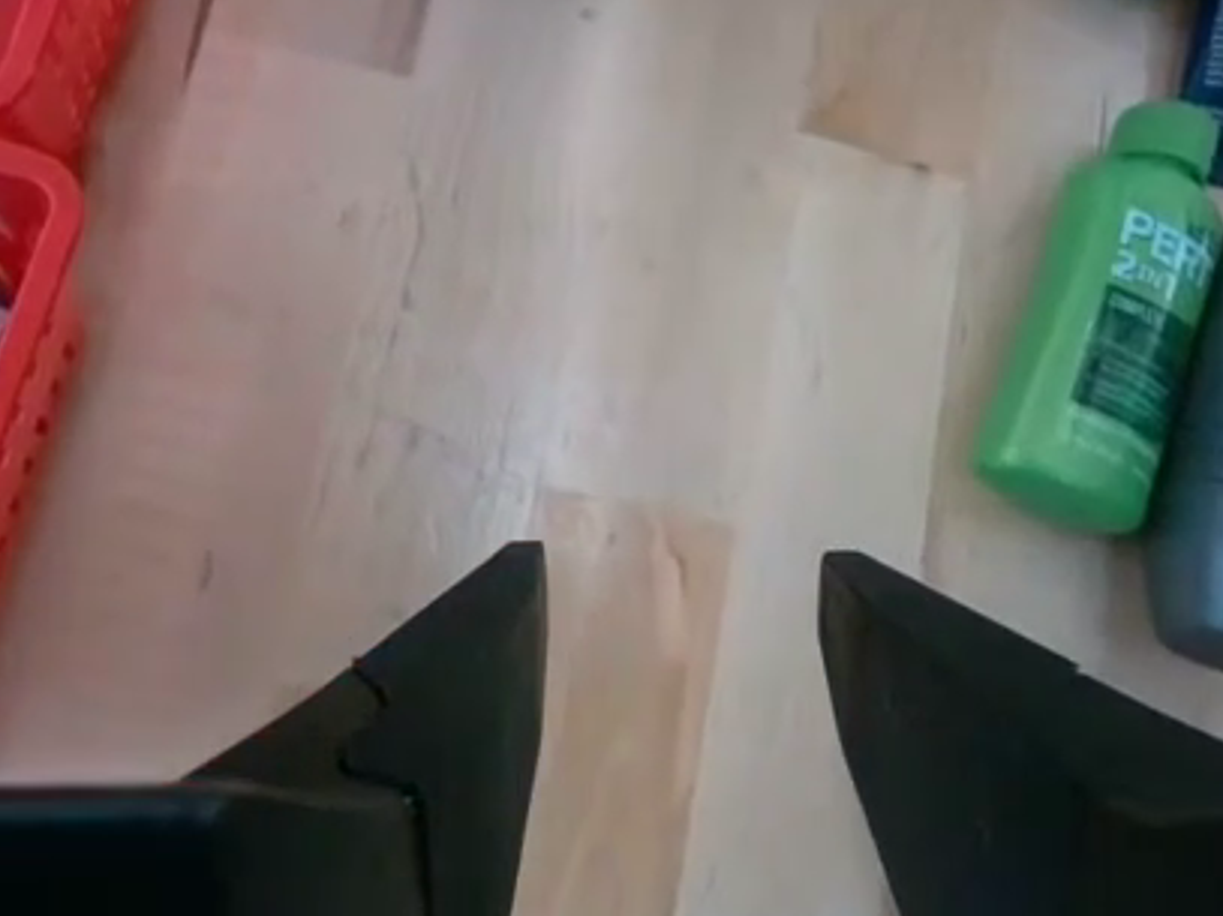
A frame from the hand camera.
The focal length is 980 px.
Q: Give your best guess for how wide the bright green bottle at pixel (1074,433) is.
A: Looks like 0.033m.
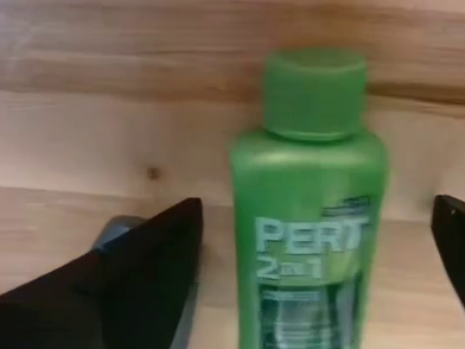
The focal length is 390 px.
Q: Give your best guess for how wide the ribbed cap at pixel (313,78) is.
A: Looks like 0.022m.
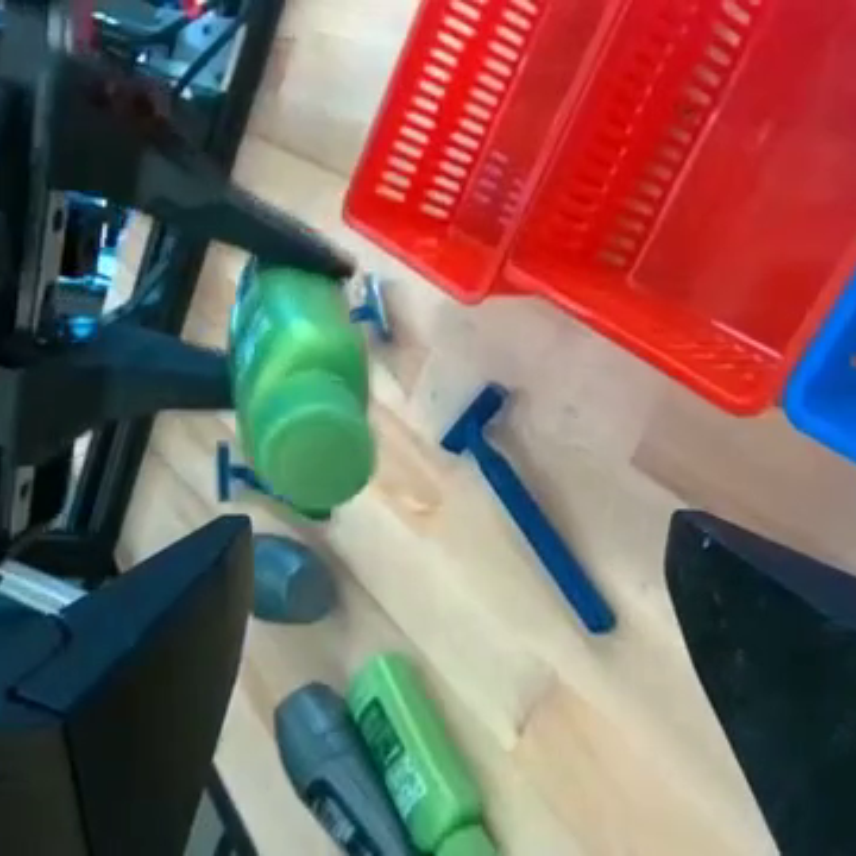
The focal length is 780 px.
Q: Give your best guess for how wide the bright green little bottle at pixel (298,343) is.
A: Looks like 0.026m.
